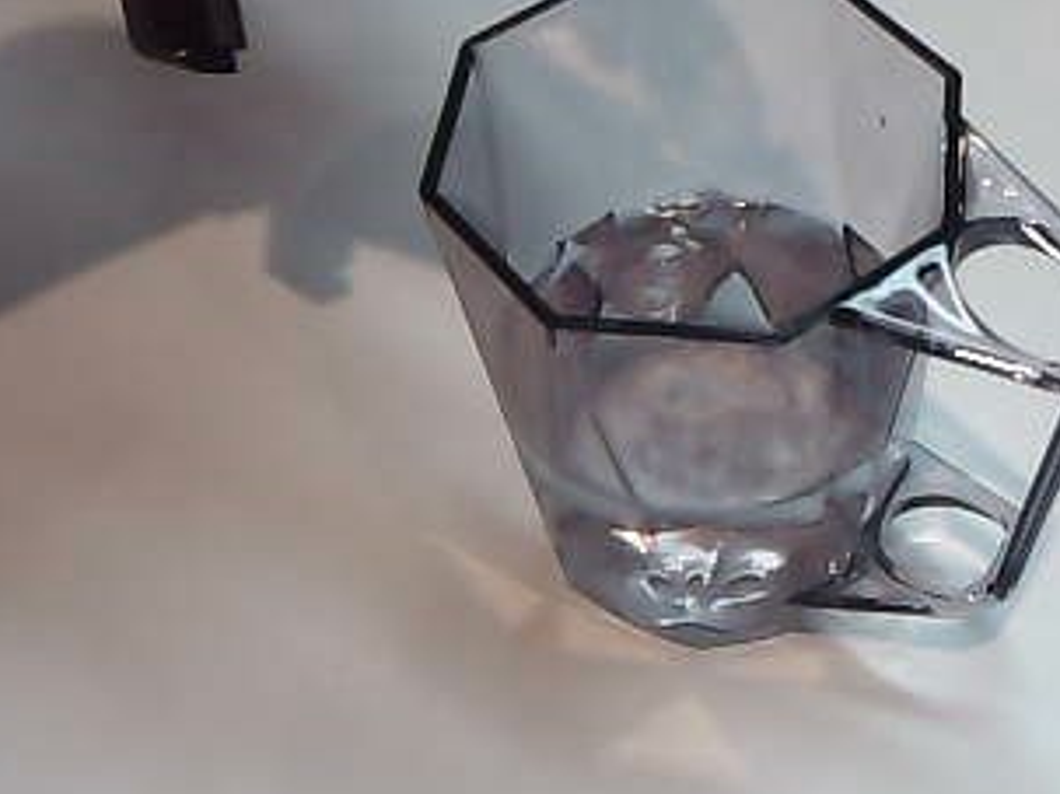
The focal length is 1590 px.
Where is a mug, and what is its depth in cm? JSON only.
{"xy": [711, 194], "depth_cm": 28.3}
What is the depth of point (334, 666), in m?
0.292
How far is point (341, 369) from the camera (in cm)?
33.1
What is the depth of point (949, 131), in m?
0.232
